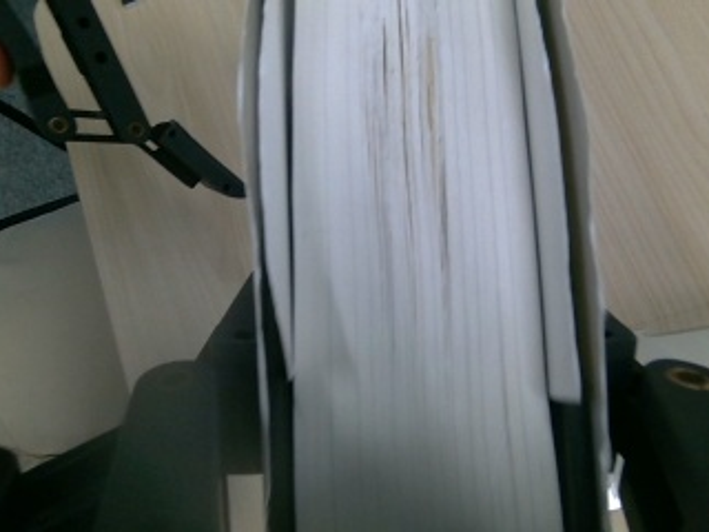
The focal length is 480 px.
- Which of the surface at [118, 244] and the surface at [156, 147] is at the greater distance from the camera? Answer in a sentence.
- The surface at [118, 244] is farther.
- Which of the surface at [601, 224] and the surface at [36, 455] is at the greater distance from the camera? Answer in a sentence.
- The surface at [36, 455] is farther.
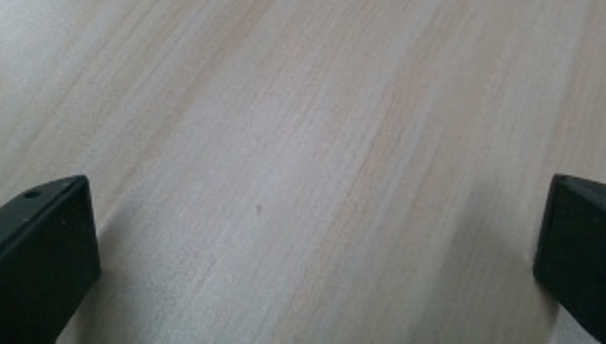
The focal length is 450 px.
- Which of the surface at [317, 230] and the surface at [536, 67] is at the greater distance from the camera? Answer in a sentence.
- The surface at [536, 67] is farther.
